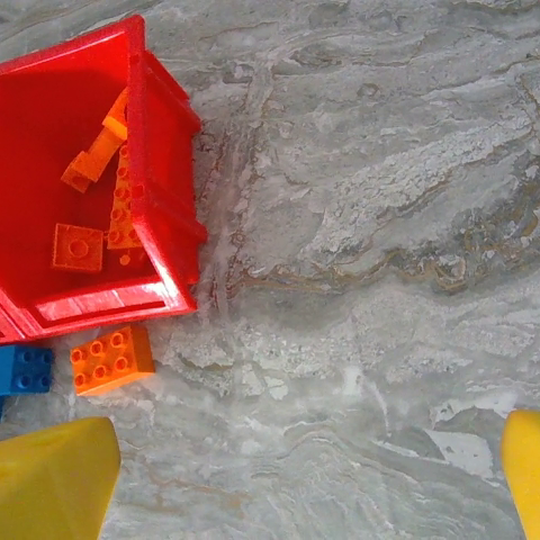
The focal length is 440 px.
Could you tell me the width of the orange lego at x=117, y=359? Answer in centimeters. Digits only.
3.4
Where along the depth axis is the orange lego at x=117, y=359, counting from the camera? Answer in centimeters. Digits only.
27.6
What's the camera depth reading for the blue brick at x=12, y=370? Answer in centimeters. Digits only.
28.7
